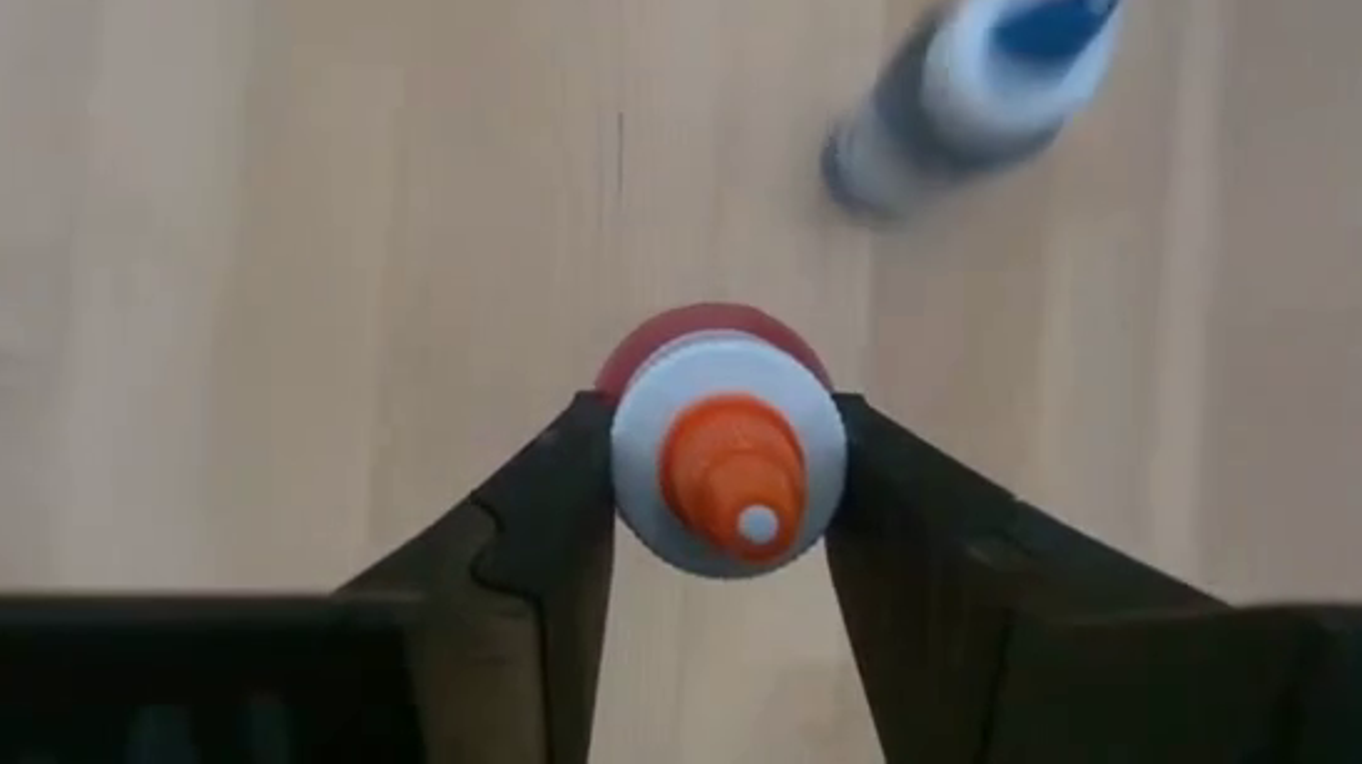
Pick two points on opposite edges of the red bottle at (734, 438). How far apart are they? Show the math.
Actual span ≈ 2.5 cm
Endpoints: (614, 457), (841, 422)
Apparent span = √((841 − 614)² + (457 − 422)²) = 230 px
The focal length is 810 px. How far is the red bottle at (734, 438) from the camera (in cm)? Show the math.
Depth = focal length × actual span ÷ apparent span = 810 × 2.5 ÷ 230 = 8.8 cm
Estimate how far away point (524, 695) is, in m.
0.059
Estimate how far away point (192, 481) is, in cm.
23.5
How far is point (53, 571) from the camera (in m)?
0.236
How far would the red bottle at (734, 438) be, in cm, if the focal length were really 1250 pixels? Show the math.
Depth = focal length × actual span ÷ apparent span = 1250 × 2.5 ÷ 230 = 13.6 cm
